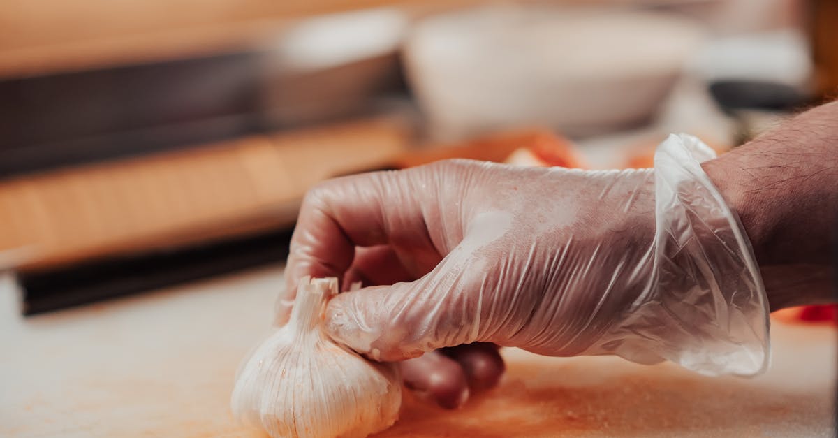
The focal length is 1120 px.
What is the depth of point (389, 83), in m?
0.87
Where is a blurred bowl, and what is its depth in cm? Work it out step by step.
Location: (545, 69)
Edge pixels: (410, 76), (686, 59)
Apparent size = √((686 - 410)² + (76 - 59)²) = 277 px
Physical size ≈ 19.1 cm
Depth = focal length · physical size / apparent size = 1120 · 19.1 / 277 = 77.2 cm
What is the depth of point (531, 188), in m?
0.41
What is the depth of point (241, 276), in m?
0.56
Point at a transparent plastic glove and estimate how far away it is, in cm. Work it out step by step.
Location: (539, 263)
Edge pixels: (294, 246), (760, 279)
Apparent size = √((760 - 294)² + (279 - 246)²) = 467 px
Physical size ≈ 16.6 cm
Depth = focal length · physical size / apparent size = 1120 · 16.6 / 467 = 39.8 cm
